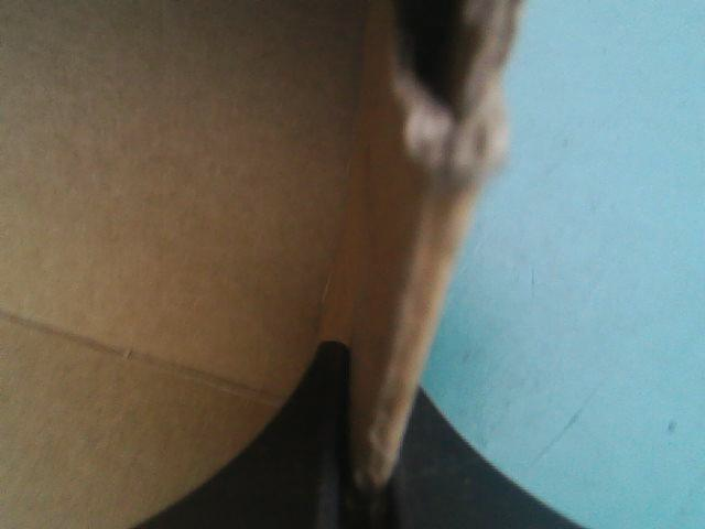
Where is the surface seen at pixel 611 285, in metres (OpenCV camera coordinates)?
(0.101, 0.018, 0.213)

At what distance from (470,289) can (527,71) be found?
8.9 cm

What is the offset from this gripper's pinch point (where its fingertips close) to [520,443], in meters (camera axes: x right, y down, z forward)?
(0.065, 0.048, 0.091)

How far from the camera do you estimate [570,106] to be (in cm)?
21.3

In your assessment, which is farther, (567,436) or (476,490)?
(567,436)

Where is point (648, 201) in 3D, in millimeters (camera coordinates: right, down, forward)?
(115, -15, 212)

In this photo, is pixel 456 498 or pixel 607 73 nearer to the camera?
pixel 456 498

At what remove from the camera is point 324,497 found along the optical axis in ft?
0.214

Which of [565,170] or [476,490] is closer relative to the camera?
[476,490]

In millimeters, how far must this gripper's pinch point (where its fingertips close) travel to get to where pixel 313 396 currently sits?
31

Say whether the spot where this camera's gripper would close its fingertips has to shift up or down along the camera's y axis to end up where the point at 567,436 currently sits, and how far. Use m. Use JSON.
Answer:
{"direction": "down", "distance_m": 0.045}

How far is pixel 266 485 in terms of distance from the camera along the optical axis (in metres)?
0.068

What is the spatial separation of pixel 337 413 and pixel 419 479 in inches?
0.90

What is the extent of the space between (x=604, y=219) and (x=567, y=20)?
0.079 meters

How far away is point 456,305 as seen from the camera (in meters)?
0.215

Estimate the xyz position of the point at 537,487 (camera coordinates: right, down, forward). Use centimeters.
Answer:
(7.2, 9.7, 21.3)

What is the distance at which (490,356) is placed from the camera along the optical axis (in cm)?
21.5

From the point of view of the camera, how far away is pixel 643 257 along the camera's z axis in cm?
21.2

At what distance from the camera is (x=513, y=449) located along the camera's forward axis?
21.4 cm

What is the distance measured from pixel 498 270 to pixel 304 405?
14.2 cm

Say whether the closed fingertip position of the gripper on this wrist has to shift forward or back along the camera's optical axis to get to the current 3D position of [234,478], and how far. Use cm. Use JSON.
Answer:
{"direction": "back", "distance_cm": 5.3}

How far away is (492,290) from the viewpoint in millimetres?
215

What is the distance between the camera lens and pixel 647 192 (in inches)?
8.34

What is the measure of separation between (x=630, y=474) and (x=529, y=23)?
0.179 meters

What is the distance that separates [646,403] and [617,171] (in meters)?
0.091
